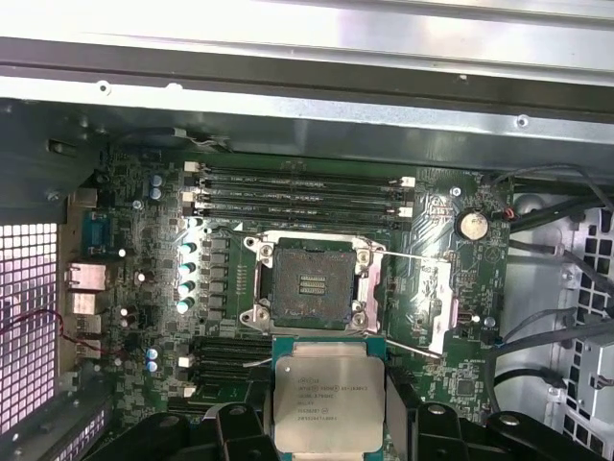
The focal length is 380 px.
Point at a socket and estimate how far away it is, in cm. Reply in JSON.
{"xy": [309, 282], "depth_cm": 27.7}
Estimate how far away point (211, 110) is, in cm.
12.4
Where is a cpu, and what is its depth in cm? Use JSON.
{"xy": [326, 394], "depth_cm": 14.3}
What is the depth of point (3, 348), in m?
0.20
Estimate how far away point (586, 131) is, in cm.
12.8
